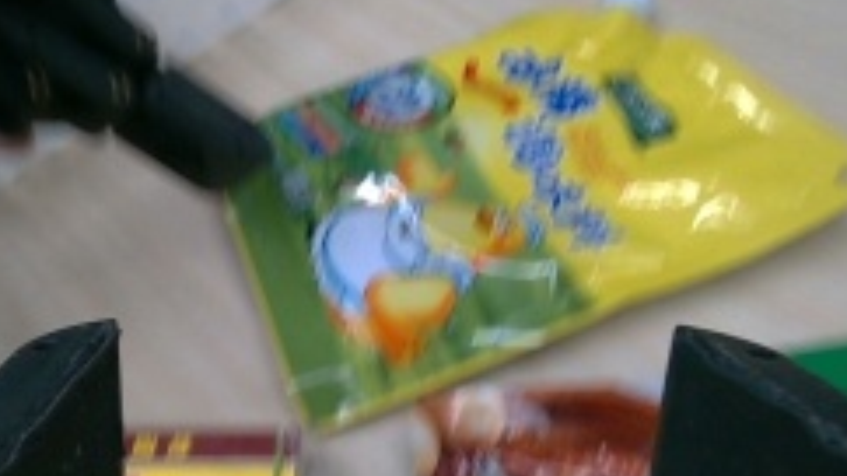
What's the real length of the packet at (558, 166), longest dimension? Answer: 20.2 centimeters.
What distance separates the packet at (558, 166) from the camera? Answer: 27.3 centimeters.
